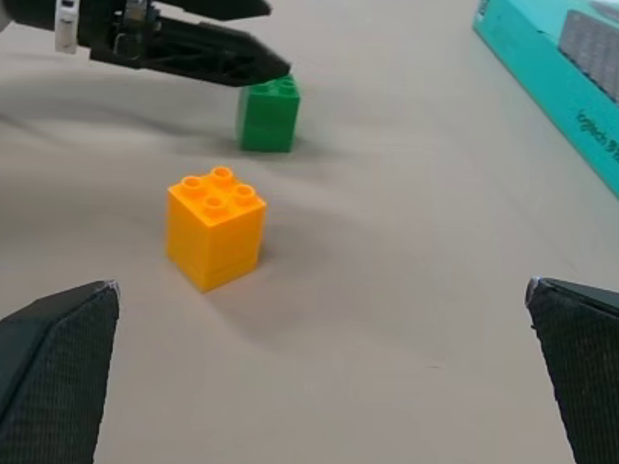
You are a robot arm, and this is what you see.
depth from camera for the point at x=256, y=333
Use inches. 9.6 inches
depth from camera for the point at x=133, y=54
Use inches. 10.9 inches
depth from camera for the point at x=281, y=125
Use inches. 13.4 inches
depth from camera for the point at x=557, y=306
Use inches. 3.7 inches
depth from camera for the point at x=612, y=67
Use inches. 18.5 inches
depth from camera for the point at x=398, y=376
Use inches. 9.4 inches
